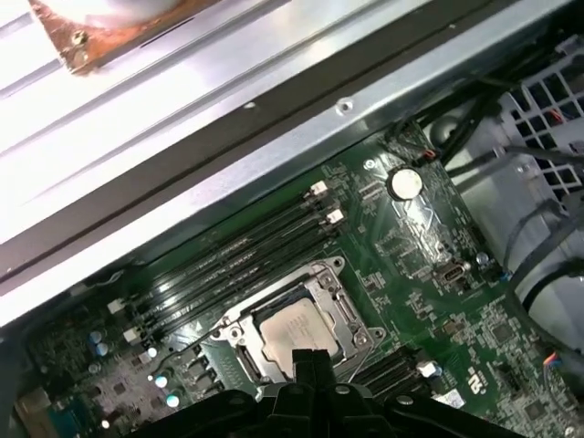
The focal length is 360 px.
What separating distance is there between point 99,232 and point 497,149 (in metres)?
0.265

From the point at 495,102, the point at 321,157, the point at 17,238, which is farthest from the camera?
the point at 495,102

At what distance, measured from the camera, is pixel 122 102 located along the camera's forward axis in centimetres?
26.4

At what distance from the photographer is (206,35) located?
26.6cm

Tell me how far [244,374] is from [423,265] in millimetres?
142

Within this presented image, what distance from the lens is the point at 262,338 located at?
0.775 feet

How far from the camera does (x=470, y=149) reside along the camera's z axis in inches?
10.40

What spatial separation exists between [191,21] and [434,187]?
0.213m

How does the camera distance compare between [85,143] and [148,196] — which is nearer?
[148,196]

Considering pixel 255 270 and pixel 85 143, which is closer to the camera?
pixel 255 270

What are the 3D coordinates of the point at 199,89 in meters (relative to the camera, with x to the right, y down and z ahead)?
(-0.067, -0.098, 0.267)

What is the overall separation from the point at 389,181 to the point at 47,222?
20.1 cm

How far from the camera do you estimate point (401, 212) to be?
0.246 m

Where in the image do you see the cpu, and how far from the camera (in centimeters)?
(295, 331), 23.5 centimeters

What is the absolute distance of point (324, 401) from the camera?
0.113 m

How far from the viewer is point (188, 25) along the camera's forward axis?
0.265m

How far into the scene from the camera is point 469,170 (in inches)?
10.35

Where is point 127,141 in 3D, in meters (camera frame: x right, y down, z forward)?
(-0.120, -0.060, 0.265)
